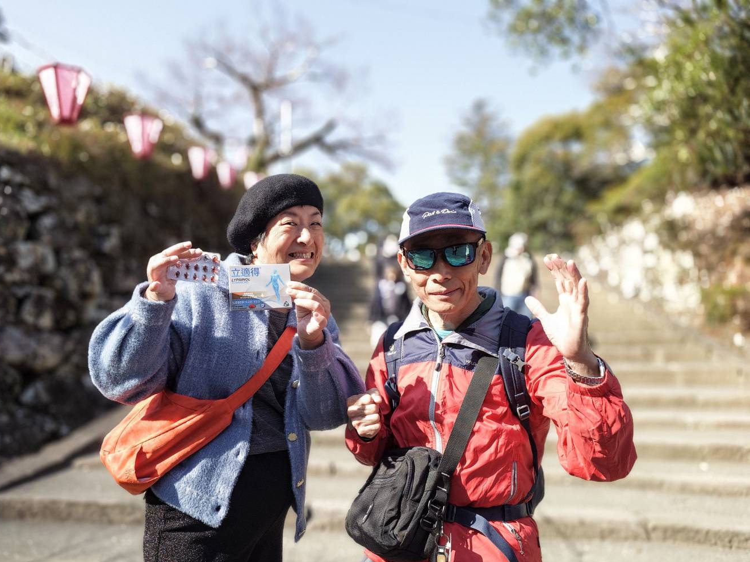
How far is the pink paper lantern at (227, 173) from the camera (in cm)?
938.3
